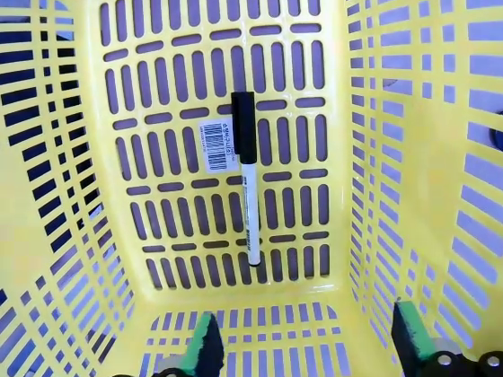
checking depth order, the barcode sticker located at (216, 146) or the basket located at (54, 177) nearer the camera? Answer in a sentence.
From the camera's viewpoint, the closer of the barcode sticker located at (216, 146) and the basket located at (54, 177) is the basket.
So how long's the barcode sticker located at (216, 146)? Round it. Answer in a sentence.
The true length of the barcode sticker located at (216, 146), not its pixel size, is 4 centimetres.
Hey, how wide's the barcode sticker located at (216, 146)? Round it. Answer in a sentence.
Side to side, the width of the barcode sticker located at (216, 146) is about 2 centimetres.
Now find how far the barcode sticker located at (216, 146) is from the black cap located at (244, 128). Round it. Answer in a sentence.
The Euclidean distance from the black cap located at (244, 128) to the barcode sticker located at (216, 146) measures 3 centimetres.
